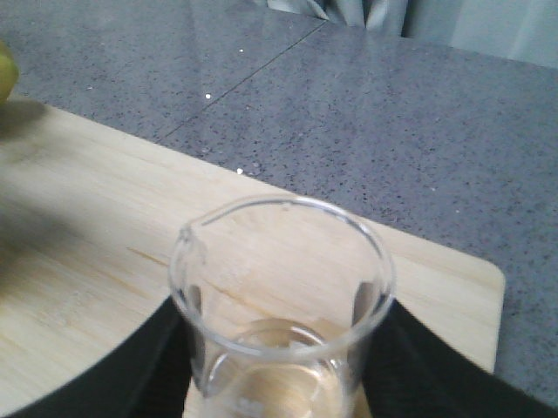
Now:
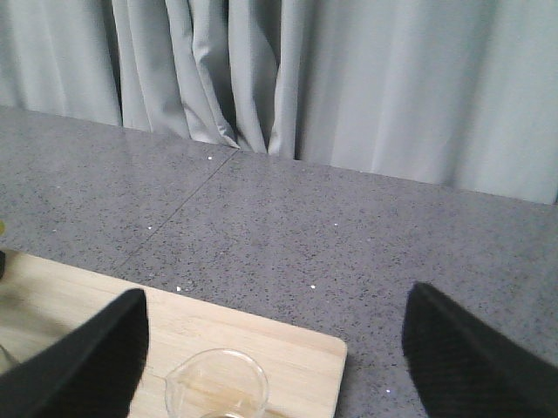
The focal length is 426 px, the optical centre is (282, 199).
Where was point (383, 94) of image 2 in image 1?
out of view
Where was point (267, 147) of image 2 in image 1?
[365, 20]
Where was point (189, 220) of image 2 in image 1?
[259, 93]
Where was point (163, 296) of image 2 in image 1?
[218, 173]
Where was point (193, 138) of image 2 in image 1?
[271, 6]
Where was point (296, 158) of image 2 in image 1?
[403, 34]
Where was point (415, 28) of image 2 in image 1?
out of view
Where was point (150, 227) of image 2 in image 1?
[209, 96]
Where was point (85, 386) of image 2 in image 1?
on the gripper
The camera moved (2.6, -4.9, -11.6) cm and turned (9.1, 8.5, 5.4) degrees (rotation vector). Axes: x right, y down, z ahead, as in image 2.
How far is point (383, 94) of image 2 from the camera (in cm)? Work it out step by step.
Same point in image 1: out of view, so can't triangulate
Depth by eye ~ 55.4 cm
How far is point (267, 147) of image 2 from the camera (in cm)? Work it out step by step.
Same point in image 1: (365, 20)
Lens distortion: small
Corrected for the turn = (365, 20) rotated by (-9.1, -8.5, -5.4) degrees = (285, 94)
Disparity in y = 94 - 147 = -53 px
Pixels from centre = 94 - 199 = -105 px
Depth = (focal length * move down - pixels from centre * move ahead) / disparity = (426 * (-4.9) - (-105) * (-11.6)) / (-53) = (-2087.4 - 1218) / (-53) = -3305.4 / (-53) = 62.4 cm
